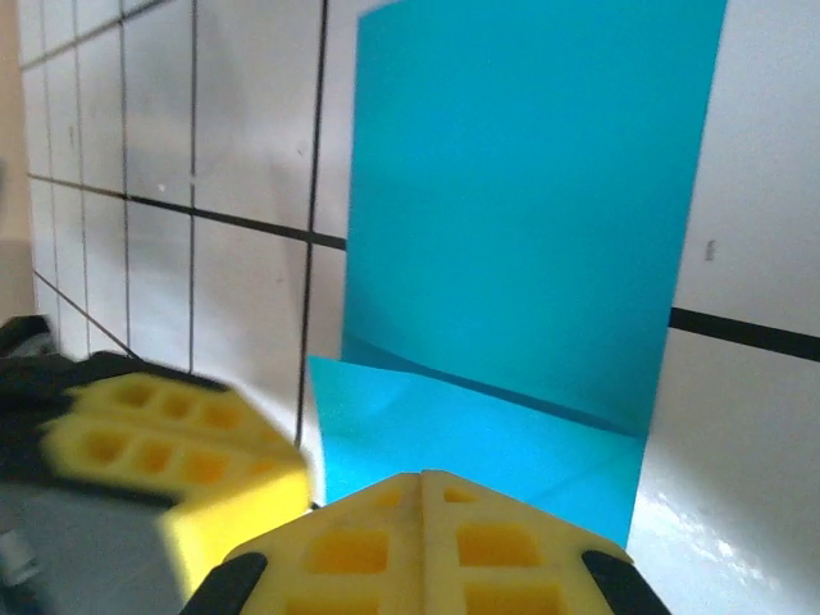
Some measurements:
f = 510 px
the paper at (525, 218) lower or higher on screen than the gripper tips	higher
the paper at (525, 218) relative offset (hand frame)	25 millimetres right, then 40 millimetres up, then 47 millimetres forward
